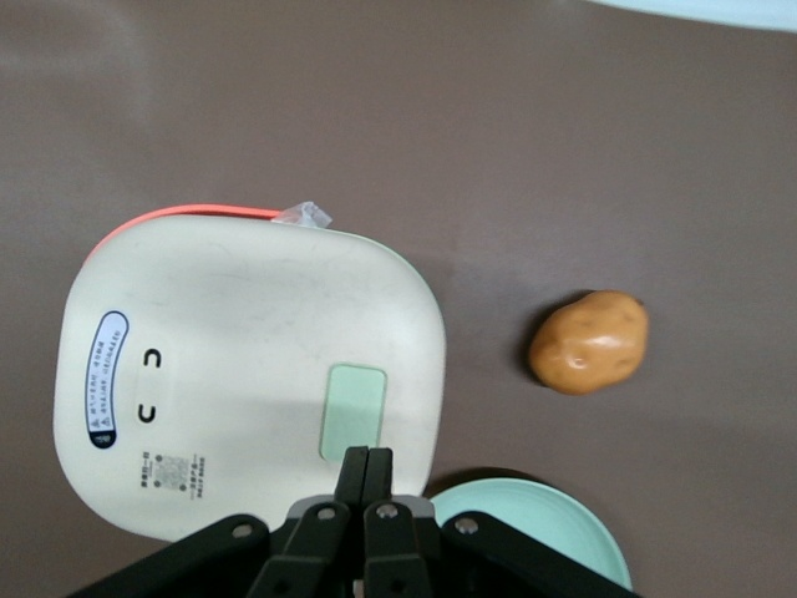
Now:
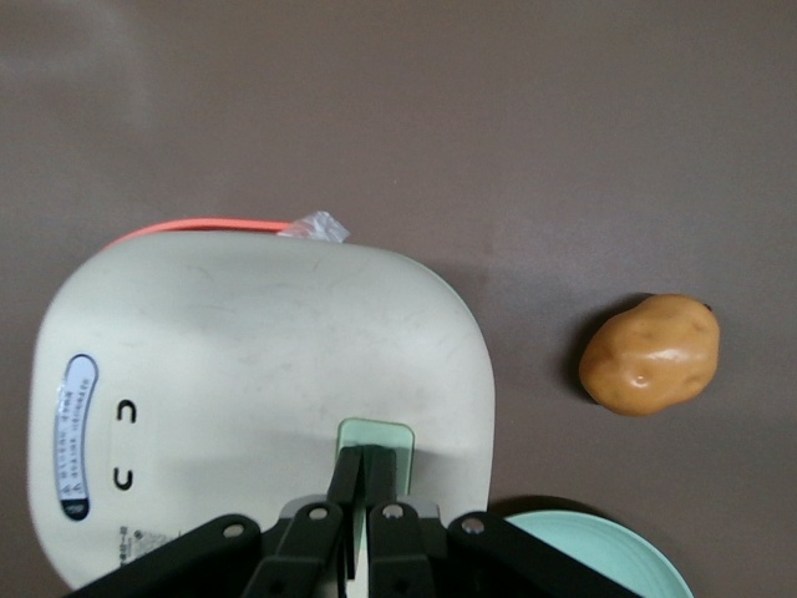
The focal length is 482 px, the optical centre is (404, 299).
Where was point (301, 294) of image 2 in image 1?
[302, 266]
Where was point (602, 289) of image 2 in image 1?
[551, 285]
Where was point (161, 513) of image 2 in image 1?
[177, 443]
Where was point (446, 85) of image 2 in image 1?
[423, 102]
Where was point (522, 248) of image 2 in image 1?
[484, 247]
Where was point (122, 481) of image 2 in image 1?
[146, 415]
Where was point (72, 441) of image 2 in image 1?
[103, 383]
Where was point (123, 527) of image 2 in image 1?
[146, 452]
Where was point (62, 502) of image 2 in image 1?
[91, 434]
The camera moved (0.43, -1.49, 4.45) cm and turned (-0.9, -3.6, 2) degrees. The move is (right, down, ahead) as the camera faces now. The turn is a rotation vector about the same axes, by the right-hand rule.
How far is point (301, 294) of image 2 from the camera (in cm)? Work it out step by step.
Match in image 1: (302, 266)
Lens distortion: small
Without the rotation = (302, 266) rotated by (0.9, 3.6, -2) degrees = (332, 262)
Shift in y = 262 - 294 = -32 px
Pixels from centre = 262 - 299 = -37 px
Depth = (focal length × move down - pixels from centre × move ahead) / shift = (482 × (-1.49) - (-37) × 4.45) / (-32) = (-718.18 - (-164.65)) / (-32) = -553.53 / (-32) = 17.3 cm
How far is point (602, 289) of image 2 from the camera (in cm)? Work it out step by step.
Match in image 1: (551, 285)
Lens distortion: small
Without the rotation = (551, 285) rotated by (0.9, 3.6, -2) degrees = (584, 271)
Shift in x = 584 - 602 = -18 px
Pixels from centre = 584 - 404 = 180 px
Depth = (focal length × move right - pixels from centre × move ahead) / shift = (482 × 0.43 - 180 × 4.45) / (-18) = (207.26 - 801) / (-18) = -593.74 / (-18) = 33.0 cm
